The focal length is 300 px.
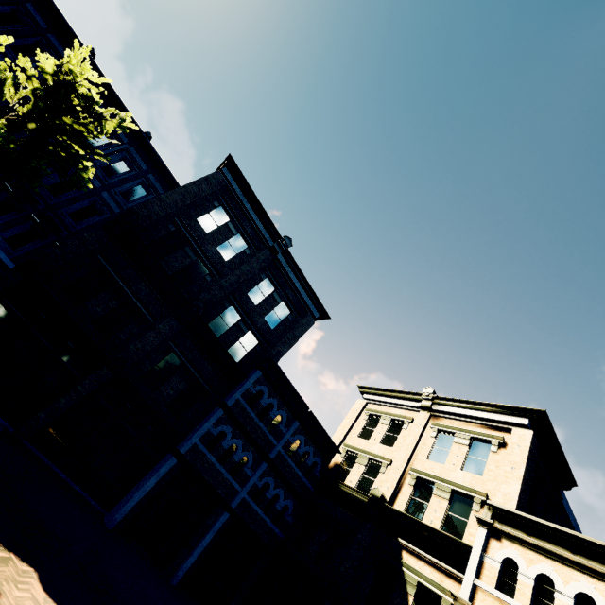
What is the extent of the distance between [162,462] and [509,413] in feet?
56.0

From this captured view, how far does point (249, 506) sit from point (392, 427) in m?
9.61

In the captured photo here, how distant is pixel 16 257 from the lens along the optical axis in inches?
582

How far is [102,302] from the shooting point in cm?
1342

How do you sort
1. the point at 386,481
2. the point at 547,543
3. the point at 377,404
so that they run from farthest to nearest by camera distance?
the point at 377,404
the point at 386,481
the point at 547,543

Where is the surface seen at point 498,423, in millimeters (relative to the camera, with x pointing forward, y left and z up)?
(15711, -10188, -6309)

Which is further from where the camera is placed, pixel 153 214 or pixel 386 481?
pixel 386 481

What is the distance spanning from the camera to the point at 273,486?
16.6m

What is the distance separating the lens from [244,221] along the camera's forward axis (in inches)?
715

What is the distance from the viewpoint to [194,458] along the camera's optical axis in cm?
1430

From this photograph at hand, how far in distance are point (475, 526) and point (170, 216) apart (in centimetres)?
1983

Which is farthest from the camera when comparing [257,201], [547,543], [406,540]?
[257,201]

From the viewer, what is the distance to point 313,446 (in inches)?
728

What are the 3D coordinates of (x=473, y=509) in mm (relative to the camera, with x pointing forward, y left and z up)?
(13078, -7377, -8930)

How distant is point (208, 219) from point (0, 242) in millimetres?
9789

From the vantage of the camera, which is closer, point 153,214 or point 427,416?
point 153,214

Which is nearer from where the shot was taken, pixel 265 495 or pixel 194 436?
pixel 194 436

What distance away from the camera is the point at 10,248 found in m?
14.8

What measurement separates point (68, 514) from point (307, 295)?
49.0ft

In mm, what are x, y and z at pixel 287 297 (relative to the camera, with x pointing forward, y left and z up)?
(19281, 934, 331)

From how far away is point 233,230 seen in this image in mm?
17594

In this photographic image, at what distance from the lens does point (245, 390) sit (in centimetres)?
1625

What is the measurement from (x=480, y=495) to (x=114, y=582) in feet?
46.1
